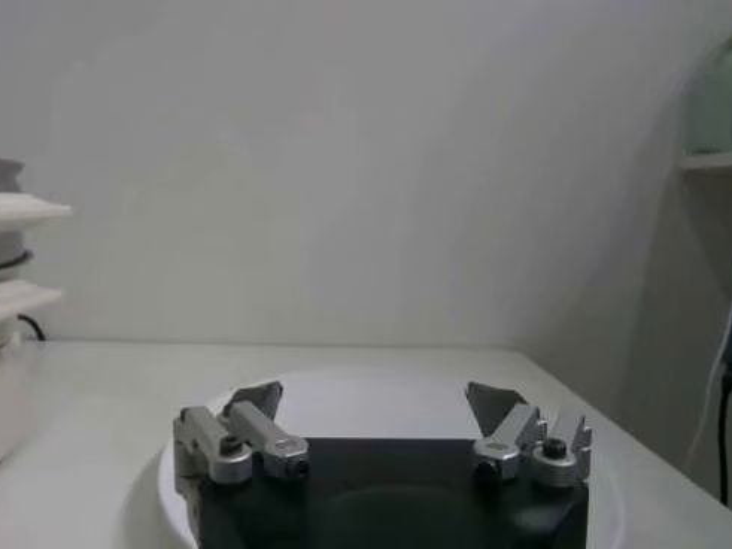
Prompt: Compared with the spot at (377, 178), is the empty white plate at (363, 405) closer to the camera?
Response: Yes.

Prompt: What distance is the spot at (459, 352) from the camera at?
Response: About 69.0 cm.

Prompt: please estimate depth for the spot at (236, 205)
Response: About 62.9 cm.

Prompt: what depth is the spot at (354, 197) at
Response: About 64.5 cm.

